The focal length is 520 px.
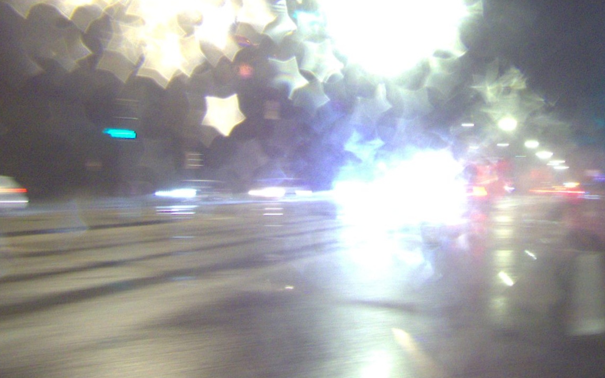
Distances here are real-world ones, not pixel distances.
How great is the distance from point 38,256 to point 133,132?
766 cm

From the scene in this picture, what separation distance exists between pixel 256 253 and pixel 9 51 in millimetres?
35466

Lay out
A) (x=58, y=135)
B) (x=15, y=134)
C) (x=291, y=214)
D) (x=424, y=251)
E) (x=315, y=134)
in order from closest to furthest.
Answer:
(x=424, y=251) → (x=291, y=214) → (x=15, y=134) → (x=58, y=135) → (x=315, y=134)

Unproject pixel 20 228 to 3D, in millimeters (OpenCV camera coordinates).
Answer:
(-6268, 847, 11901)

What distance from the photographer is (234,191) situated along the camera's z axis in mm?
49404

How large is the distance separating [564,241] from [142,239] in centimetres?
1036

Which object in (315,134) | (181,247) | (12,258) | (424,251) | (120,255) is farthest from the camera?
(315,134)

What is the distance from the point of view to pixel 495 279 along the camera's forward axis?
304 inches

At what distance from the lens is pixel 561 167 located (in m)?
43.9

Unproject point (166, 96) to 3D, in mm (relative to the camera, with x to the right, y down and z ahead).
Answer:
(-14501, -9560, 56356)

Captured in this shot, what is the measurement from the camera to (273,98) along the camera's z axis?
33.6m

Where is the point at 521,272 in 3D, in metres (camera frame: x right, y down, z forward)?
(3.60, 1.32, 8.40)

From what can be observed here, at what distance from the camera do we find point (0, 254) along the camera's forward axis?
8565mm

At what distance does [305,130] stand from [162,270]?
2389 inches

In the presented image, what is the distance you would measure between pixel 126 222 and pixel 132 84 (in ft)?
13.4

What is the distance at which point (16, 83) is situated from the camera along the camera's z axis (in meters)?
37.0

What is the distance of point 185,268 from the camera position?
26.5 feet

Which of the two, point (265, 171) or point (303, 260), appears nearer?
point (303, 260)

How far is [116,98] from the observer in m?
15.5

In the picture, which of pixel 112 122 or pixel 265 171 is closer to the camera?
pixel 112 122

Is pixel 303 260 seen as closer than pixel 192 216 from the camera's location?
Yes

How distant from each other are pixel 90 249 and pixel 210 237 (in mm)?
2791

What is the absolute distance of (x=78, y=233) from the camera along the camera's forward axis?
1185cm
